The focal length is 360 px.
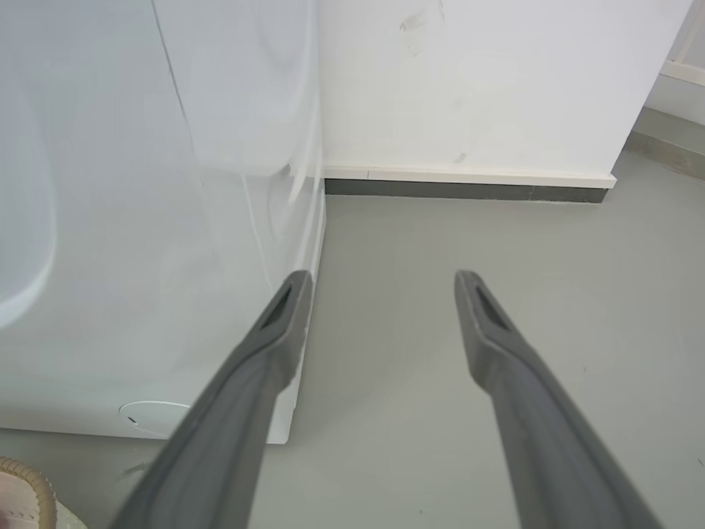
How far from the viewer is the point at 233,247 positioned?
0.234m

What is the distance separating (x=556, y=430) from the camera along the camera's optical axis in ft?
0.204

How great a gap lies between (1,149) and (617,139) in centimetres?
95.4

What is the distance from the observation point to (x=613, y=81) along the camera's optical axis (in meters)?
0.660

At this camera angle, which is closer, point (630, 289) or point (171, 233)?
point (171, 233)

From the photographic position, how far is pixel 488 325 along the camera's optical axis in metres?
0.086

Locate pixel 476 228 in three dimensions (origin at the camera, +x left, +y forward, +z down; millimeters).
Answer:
(-275, 781, -79)

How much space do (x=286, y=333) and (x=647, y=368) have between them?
66.7 centimetres

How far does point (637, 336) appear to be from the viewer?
570 millimetres

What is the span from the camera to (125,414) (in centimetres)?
39.5

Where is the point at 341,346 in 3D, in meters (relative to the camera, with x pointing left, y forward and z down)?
(0.018, 0.574, 0.129)

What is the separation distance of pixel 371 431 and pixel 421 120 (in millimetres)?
603

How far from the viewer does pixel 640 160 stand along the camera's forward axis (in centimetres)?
99.1

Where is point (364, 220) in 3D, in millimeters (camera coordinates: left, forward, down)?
(-27, 804, -98)

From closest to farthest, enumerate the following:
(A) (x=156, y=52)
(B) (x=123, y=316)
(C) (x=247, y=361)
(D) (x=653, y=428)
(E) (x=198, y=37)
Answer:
(C) (x=247, y=361) < (A) (x=156, y=52) < (E) (x=198, y=37) < (B) (x=123, y=316) < (D) (x=653, y=428)

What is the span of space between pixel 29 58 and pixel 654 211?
1.100 m

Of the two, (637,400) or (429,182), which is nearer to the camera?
(637,400)

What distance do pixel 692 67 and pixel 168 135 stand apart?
1.492 meters

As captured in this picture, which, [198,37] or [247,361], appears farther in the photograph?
[198,37]

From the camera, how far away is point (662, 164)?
0.988 meters

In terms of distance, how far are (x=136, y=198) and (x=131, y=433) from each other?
0.366m

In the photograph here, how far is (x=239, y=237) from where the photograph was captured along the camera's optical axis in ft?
0.788

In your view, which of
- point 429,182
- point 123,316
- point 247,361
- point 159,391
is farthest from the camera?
point 429,182
